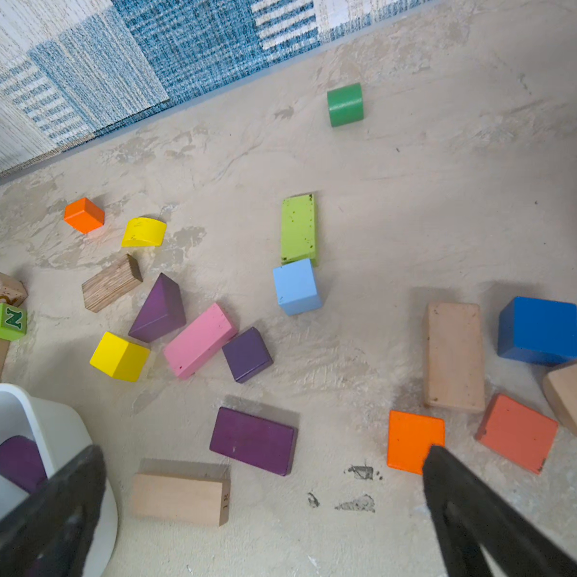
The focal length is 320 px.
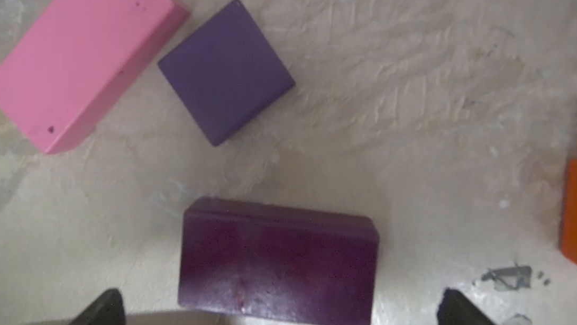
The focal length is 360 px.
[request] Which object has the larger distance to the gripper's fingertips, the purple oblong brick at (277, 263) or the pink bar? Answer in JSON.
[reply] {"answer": "pink bar"}
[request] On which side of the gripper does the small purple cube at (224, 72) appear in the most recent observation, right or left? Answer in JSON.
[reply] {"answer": "left"}
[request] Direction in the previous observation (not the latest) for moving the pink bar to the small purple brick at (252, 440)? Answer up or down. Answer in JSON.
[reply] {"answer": "down"}
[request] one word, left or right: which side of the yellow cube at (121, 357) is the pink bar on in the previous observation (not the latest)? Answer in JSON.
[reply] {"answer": "right"}
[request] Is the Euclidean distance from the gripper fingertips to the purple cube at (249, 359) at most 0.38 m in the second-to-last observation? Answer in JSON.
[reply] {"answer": true}
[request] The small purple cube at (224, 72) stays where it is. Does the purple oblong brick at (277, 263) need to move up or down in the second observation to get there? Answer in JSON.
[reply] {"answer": "up"}
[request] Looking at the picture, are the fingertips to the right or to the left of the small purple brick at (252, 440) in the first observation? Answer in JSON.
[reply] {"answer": "right"}
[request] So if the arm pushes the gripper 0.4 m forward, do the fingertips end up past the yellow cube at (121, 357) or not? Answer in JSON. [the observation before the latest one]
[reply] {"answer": true}
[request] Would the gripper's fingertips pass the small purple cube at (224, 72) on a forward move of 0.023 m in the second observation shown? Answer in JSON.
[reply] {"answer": false}
